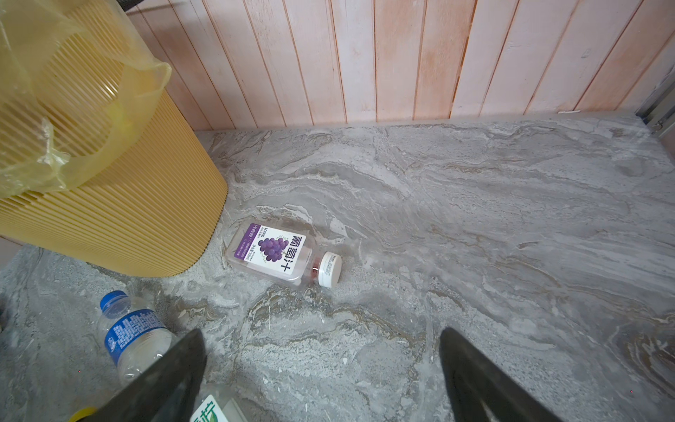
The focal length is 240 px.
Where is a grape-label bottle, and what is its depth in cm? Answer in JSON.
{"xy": [280, 254], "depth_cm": 30.8}
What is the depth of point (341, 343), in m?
0.273
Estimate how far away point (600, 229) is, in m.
0.275
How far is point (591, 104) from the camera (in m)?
0.382
